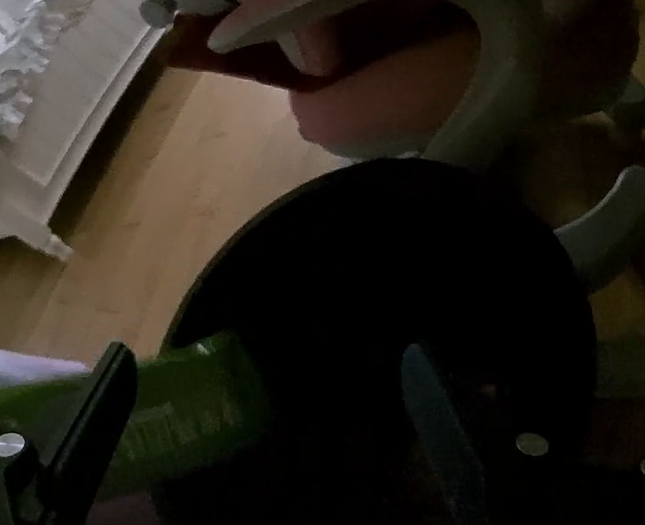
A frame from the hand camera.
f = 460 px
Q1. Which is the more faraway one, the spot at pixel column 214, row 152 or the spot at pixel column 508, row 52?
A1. the spot at pixel column 214, row 152

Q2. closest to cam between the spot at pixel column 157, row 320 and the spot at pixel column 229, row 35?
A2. the spot at pixel column 229, row 35

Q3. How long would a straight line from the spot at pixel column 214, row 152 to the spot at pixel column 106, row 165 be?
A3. roughly 76.8 cm

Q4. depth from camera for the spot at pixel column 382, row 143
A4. roughly 43.0 cm

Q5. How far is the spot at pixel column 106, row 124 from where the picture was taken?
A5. roughly 215.5 cm

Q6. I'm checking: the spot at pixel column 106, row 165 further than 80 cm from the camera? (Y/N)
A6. Y

